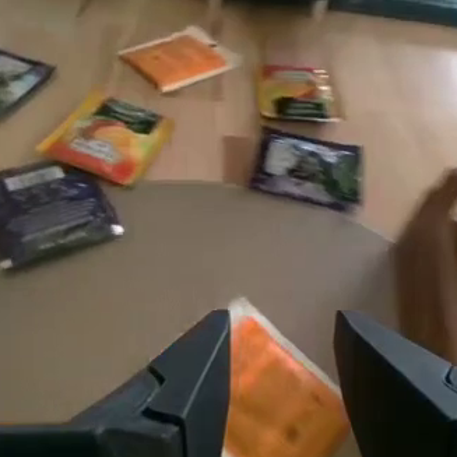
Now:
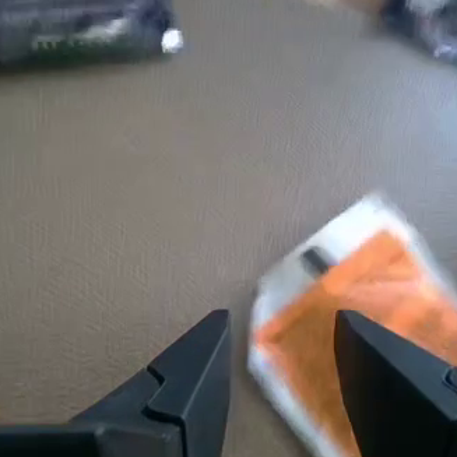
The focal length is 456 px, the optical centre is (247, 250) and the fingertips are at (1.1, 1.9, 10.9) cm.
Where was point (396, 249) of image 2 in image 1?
[256, 333]
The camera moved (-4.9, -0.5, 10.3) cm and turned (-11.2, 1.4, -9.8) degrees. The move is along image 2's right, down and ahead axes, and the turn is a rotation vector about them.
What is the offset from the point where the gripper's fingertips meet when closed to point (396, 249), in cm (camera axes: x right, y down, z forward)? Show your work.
Match in image 1: (256, 333)
Lens distortion: small
Without the rotation = (256, 333) rotated by (11.2, -1.4, 9.8) degrees = (238, 243)
Parallax in x = 238 - 396 = -158 px
Pixels from centre = 238 - 247 = -9 px
Depth = (focal length · move right - pixels from centre · move ahead) / parallax = (456 · (-4.9) - (-9) · 10.3) / (-158) = (-2234.4 - (-92.7)) / (-158) = -2141.7 / (-158) = 13.6 cm
Right of the camera = (x - centre x) · depth / focal length = (396 - 247) · 13.6 / 456 = 4.4 cm
Down from the camera = (y - centre y) · depth / focal length = (249 - 250) · 13.6 / 456 = 0.0 cm
From the fingertips = (right, down, depth) - fingertips = (4.4, 0.0, 13.6) - (1.1, 1.9, 10.9) = (3.3, -1.9, 2.7) cm
Would the fingertips close on that exact spot? no
